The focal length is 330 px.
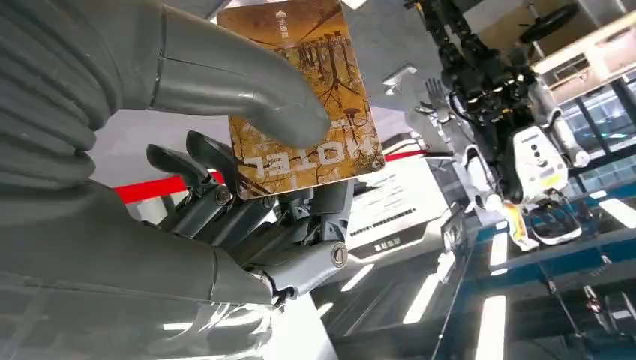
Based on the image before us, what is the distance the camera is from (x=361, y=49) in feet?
8.639

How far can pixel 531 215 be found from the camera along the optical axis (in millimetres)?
1912
